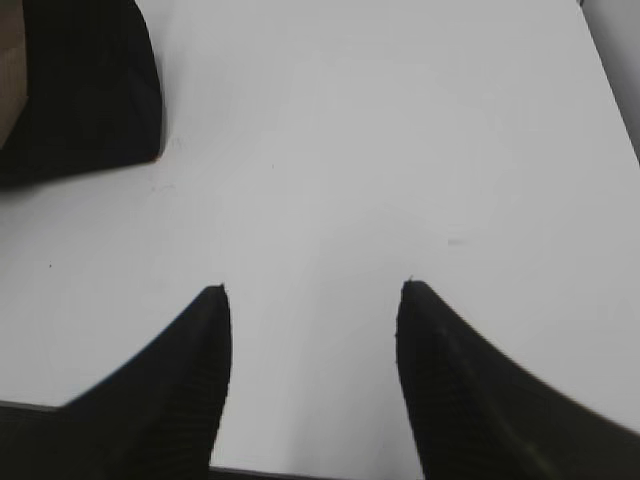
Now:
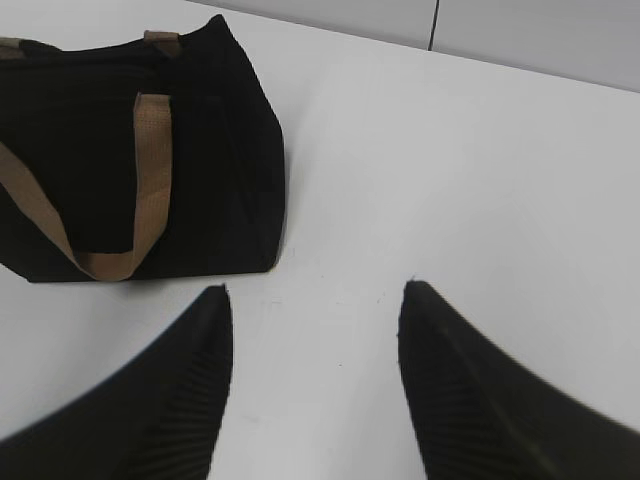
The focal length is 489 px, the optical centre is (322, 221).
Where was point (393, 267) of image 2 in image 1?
[283, 140]
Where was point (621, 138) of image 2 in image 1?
[466, 20]
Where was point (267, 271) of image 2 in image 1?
[153, 160]
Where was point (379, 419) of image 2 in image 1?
[291, 263]
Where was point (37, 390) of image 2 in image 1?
out of view
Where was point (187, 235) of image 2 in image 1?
[54, 111]
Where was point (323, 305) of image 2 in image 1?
[218, 181]
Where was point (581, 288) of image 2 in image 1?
[454, 131]
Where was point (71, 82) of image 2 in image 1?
out of view
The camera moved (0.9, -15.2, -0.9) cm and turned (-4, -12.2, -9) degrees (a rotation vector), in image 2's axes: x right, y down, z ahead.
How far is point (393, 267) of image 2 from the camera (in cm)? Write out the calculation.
Match in image 1: (283, 140)
Lens distortion: small
With the camera's turn undone = (283, 140) rotated by (4, 12.2, 9) degrees = (404, 107)
Parallax in y = 107 - 267 = -160 px
Pixels from centre = 107 - 221 = -114 px
Depth = (focal length * move down - pixels from centre * move ahead) / parallax = (489 * (-15.2) - (-114) * (-0.9)) / (-160) = (-7432.8 - 102.6) / (-160) = -7535.4 / (-160) = 47.1 cm
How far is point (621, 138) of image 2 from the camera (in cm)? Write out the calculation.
Match in image 1: (466, 20)
Lens distortion: small
With the camera's turn undone = (466, 20) rotated by (4, 12.2, 9) degrees = (634, -7)
Parallax in y = -7 - 138 = -145 px
Pixels from centre = -7 - 221 = -228 px
Depth = (focal length * move down - pixels from centre * move ahead) / parallax = (489 * (-15.2) - (-228) * (-0.9)) / (-145) = (-7432.8 - 205.2) / (-145) = -7638 / (-145) = 52.7 cm
